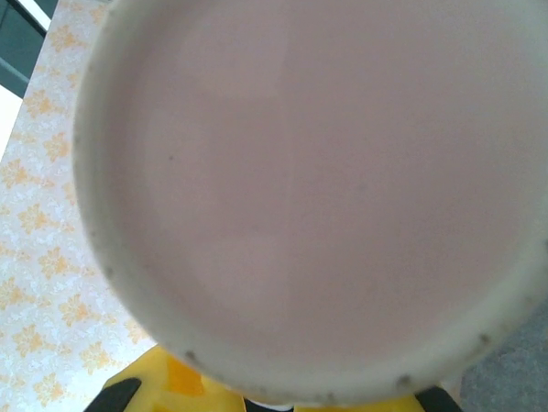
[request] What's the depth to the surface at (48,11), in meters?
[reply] 2.231 m
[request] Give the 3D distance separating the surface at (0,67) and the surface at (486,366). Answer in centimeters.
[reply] 283.6 cm
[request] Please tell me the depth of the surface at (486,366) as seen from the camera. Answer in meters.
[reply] 0.589 m
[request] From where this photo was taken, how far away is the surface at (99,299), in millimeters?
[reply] 649 mm
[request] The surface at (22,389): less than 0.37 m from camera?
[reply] no
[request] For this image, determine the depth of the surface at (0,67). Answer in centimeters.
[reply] 219.5 cm
